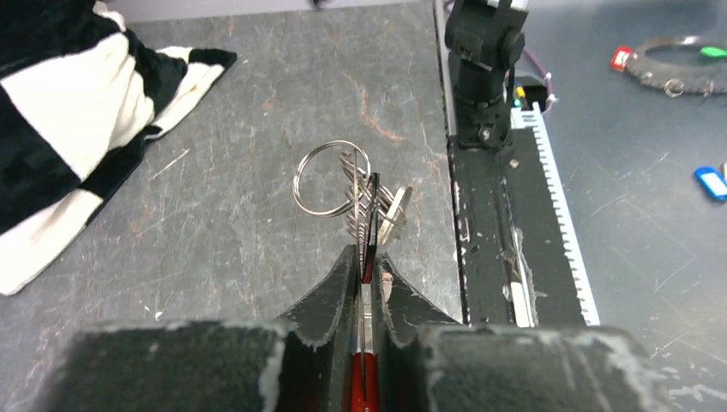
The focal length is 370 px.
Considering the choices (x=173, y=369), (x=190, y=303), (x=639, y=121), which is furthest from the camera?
(x=639, y=121)

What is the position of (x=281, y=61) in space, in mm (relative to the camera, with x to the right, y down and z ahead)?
(-149, -248, 627)

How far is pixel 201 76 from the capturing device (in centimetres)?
60.4

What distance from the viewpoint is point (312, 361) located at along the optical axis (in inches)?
1.66

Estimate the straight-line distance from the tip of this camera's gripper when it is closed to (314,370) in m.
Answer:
0.106

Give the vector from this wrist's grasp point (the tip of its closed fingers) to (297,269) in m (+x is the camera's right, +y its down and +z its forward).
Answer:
(-0.080, 0.051, 0.271)

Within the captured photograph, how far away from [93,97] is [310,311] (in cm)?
53.2

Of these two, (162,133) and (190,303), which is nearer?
(190,303)

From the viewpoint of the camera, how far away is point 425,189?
463mm

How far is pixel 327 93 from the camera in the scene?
57.3cm

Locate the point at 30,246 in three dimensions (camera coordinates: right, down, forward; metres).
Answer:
(-0.409, 0.048, 0.443)

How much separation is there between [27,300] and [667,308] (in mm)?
696

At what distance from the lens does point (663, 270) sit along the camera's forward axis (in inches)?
14.97

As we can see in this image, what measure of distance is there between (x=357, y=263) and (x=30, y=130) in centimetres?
50.3

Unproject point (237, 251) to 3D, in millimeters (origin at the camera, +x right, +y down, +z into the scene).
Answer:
(-157, 52, 440)

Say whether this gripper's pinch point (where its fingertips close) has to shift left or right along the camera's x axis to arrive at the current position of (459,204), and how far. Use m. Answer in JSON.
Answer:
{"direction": "right", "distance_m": 0.110}

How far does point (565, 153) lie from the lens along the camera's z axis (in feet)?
1.546

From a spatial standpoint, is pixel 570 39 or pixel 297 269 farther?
pixel 570 39

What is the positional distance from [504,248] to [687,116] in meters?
0.327

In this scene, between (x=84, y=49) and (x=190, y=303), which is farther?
(x=84, y=49)

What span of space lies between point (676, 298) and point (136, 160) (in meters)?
0.675

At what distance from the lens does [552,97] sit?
20.45 inches

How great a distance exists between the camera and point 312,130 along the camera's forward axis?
533 millimetres

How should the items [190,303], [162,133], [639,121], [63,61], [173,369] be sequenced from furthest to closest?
[162,133], [639,121], [63,61], [190,303], [173,369]

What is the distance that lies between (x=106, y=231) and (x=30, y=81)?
0.189 meters

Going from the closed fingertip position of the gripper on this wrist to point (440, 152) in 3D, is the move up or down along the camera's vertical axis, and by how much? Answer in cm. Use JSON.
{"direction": "up", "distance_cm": 9.1}

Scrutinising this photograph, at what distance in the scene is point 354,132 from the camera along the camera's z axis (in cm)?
52.5
